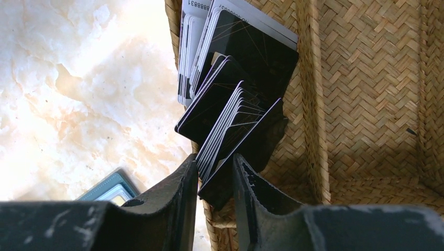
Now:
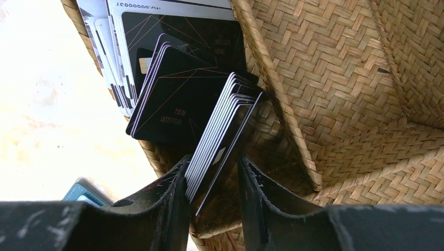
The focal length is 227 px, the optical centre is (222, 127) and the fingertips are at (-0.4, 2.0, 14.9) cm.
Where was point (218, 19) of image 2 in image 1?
[285, 45]
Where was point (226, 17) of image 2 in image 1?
[291, 47]
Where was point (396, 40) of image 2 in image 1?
[432, 111]
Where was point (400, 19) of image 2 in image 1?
[442, 95]
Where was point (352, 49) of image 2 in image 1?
[389, 105]
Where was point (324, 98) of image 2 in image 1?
[351, 139]
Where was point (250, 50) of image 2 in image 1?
[299, 79]
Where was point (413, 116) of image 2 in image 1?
[425, 179]
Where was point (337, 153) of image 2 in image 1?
[347, 190]
